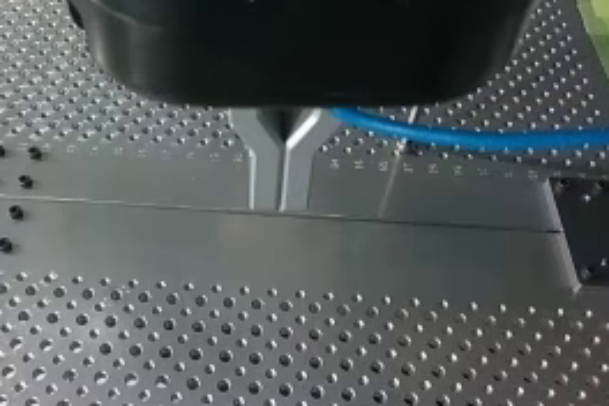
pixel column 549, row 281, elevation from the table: 0.0cm
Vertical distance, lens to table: 44.0cm
